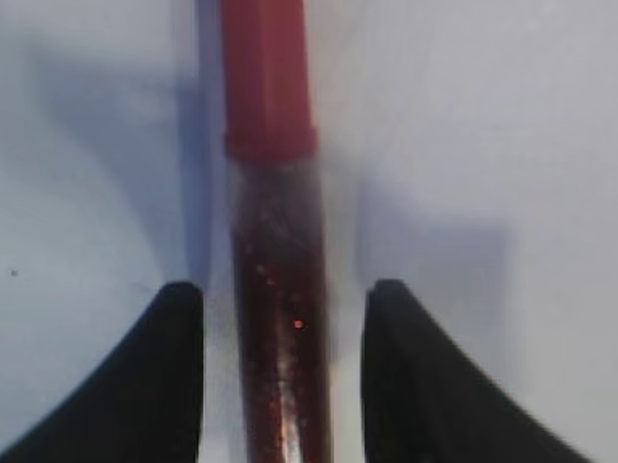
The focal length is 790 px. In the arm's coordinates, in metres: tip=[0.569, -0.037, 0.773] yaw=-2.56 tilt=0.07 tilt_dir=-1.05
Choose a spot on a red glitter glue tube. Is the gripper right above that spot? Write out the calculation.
Red glitter glue tube: at (271, 134)
Spot straight below the gripper: (284, 336)
Gap right in the image ≈ -0.003 m
Gap up in the image ≈ 0.032 m
Image right, in the arm's axes = (cos(yaw), sin(yaw)) = (cos(-2.56), sin(-2.56)) = (-0.836, -0.549)
Image up, in the arm's axes = (-sin(yaw), cos(yaw)) = (0.549, -0.836)
Move = gap right · image right + gap up · image up = -0.003 · (-0.836, -0.549) + 0.032 · (0.549, -0.836) = (0.020, -0.025) m
Goal = tip + move = (0.569, -0.037) + (0.020, -0.025) = (0.589, -0.062) m
Length of the move = √(0.020² + (-0.025)²) = 0.032 m
Lined up (within 0.02 m)? 0.032 ≥ 0.02, so no
